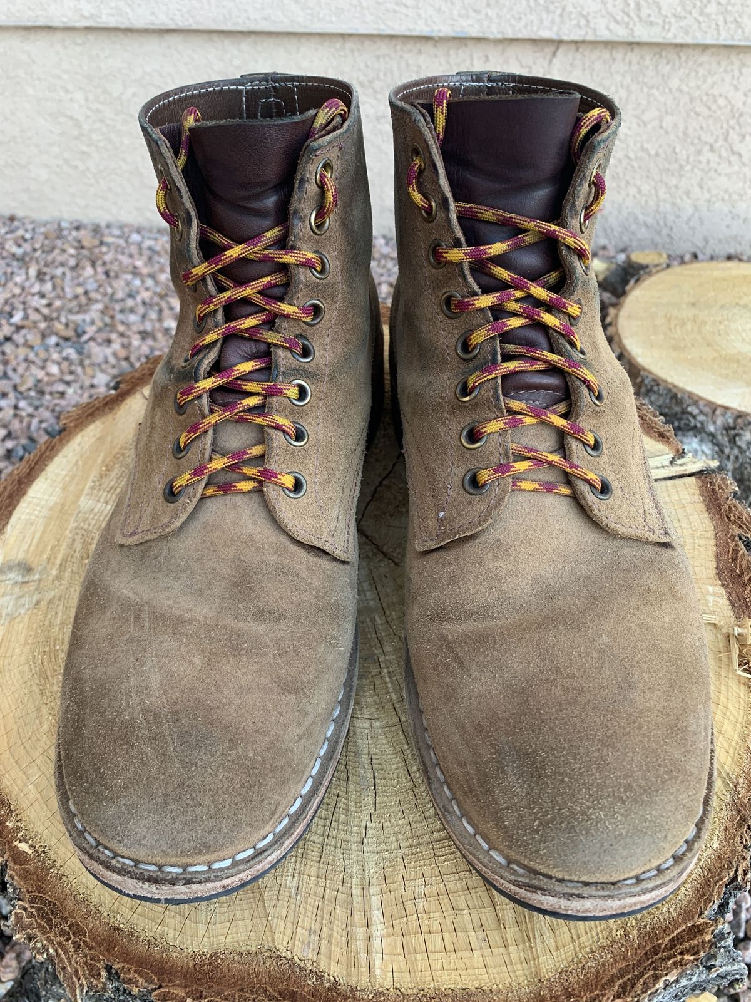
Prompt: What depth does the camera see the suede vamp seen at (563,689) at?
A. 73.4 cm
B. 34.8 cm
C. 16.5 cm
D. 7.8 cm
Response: B.

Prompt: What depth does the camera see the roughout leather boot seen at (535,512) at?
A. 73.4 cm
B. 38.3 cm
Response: B.

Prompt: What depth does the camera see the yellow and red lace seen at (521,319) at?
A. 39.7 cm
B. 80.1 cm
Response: A.

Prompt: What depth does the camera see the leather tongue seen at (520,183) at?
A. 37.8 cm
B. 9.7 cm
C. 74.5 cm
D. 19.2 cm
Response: A.

